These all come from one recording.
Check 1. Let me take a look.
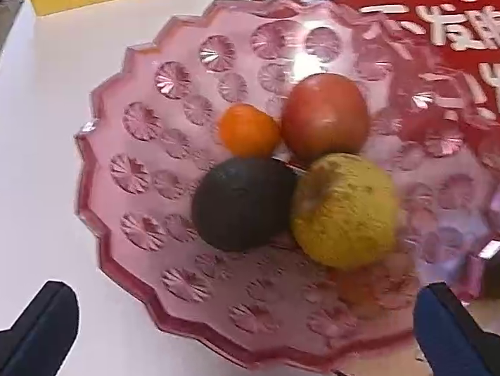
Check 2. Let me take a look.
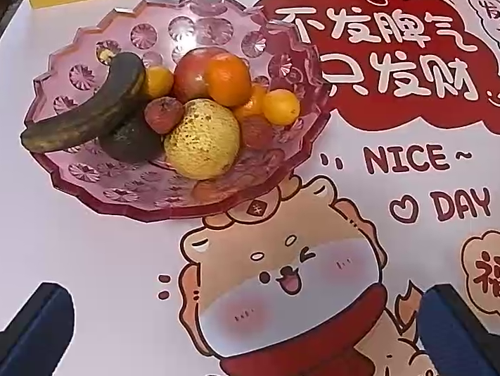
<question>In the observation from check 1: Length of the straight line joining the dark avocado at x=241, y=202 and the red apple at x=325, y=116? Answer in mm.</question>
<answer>82 mm</answer>
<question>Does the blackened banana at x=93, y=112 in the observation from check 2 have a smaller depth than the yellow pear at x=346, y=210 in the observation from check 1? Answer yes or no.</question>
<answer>no</answer>
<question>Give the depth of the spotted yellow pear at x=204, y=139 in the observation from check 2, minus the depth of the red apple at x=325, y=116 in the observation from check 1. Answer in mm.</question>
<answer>71 mm</answer>
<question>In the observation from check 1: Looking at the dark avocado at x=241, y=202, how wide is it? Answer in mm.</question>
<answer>60 mm</answer>
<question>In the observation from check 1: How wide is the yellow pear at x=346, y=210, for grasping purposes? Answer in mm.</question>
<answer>68 mm</answer>
